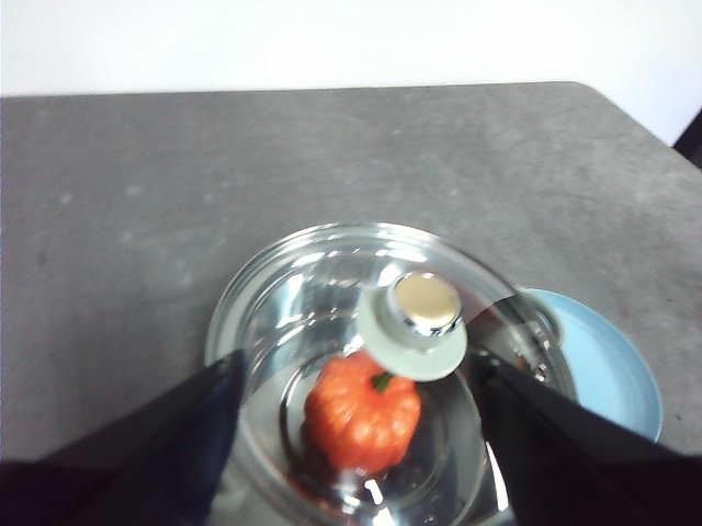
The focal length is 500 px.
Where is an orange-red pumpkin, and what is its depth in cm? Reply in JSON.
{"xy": [361, 411], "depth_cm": 33.0}
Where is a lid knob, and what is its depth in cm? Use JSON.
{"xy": [415, 322], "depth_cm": 27.6}
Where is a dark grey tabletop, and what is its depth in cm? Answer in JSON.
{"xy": [219, 187], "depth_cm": 59.8}
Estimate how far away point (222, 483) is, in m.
0.265
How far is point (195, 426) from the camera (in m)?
0.099
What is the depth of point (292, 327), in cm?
37.9
